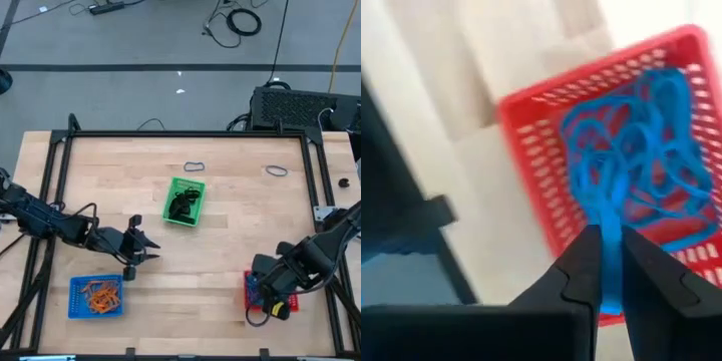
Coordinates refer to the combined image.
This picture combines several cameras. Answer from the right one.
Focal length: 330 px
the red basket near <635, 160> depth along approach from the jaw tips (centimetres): 10.0
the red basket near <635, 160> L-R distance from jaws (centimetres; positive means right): 2.3
